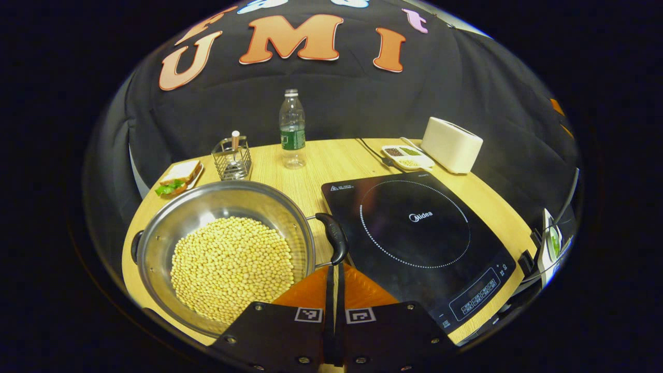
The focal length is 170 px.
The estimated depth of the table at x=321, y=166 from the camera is 44.6 centimeters.
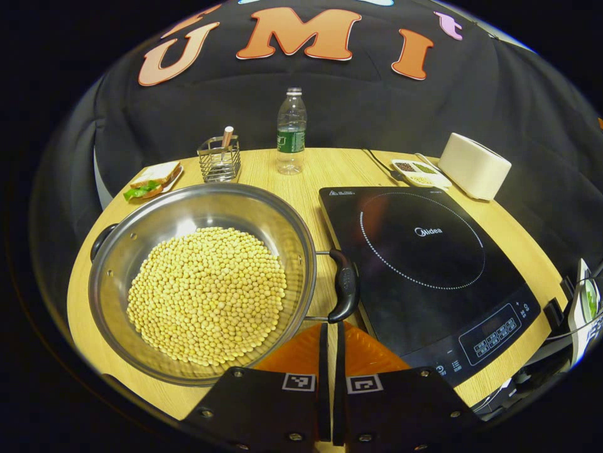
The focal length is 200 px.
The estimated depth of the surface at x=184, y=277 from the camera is 22.4 centimeters.
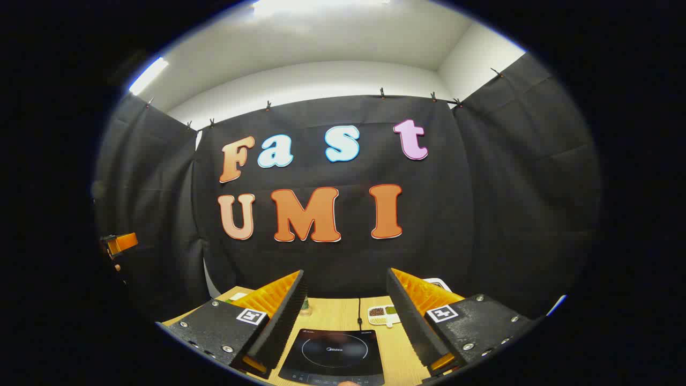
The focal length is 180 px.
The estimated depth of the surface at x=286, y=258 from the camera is 82.0 centimeters.
